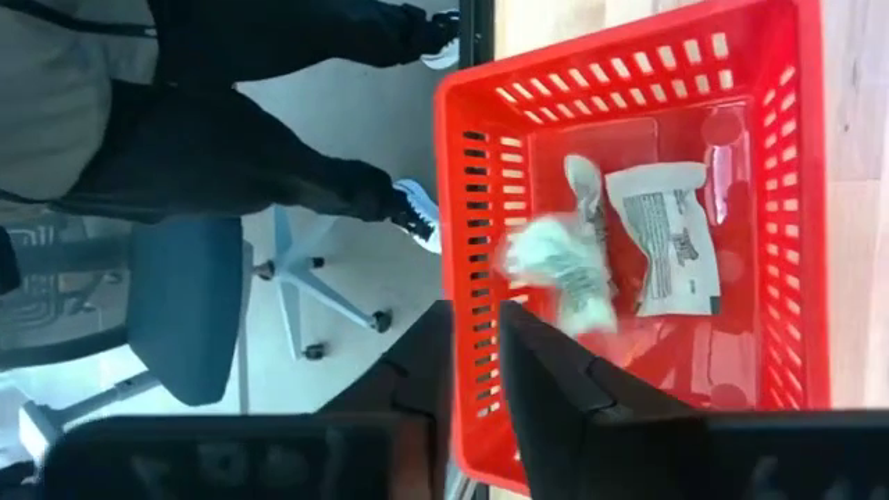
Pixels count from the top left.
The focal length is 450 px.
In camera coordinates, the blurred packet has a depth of 19.1 centimetres.
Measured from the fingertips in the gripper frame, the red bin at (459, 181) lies 0.4 centimetres to the left, 1.8 centimetres up and 7.6 centimetres forward.
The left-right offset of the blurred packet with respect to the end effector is 3.8 centimetres to the right.
